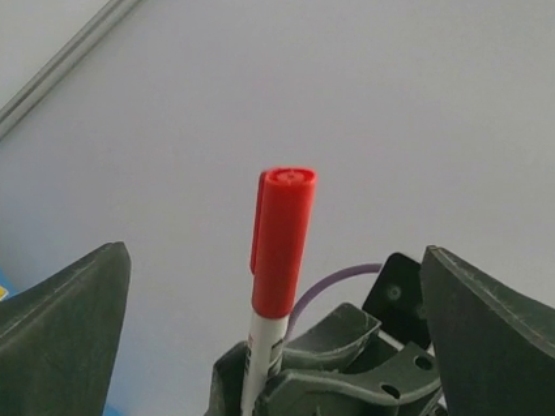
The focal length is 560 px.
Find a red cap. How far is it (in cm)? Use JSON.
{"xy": [285, 196], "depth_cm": 12.0}
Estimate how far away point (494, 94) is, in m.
0.775
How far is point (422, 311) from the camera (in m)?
0.281
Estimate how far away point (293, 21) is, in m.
0.861
